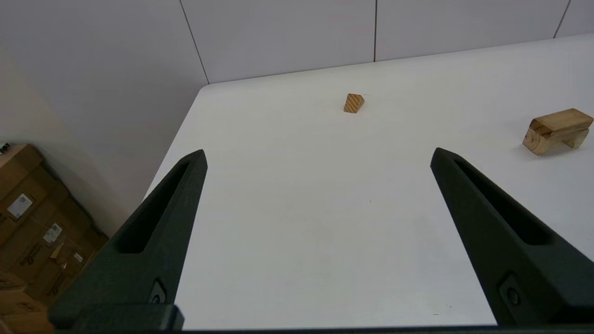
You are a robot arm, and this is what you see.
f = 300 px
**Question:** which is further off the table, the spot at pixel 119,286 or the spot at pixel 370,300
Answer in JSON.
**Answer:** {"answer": "spot at pixel 119,286"}

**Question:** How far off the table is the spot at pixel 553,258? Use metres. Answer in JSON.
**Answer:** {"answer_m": 0.219}

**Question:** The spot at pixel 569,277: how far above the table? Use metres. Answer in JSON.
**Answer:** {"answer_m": 0.220}

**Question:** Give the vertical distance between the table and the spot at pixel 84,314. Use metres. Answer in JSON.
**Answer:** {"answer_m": 0.235}

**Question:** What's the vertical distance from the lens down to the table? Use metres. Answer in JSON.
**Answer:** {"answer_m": 0.289}

